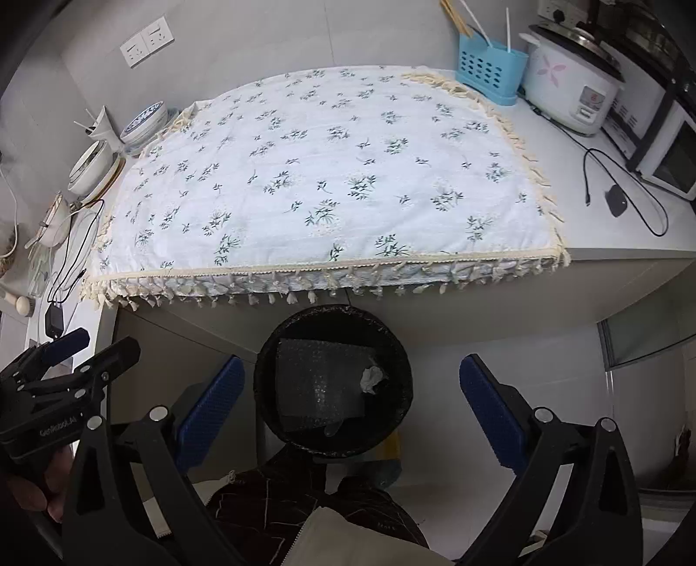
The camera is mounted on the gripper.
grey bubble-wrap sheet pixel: (318,383)
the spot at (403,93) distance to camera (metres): 0.438
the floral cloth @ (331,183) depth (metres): 0.343
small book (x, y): Can't see any small book
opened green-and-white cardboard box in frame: No
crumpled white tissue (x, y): (372,378)
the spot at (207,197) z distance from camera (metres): 0.364
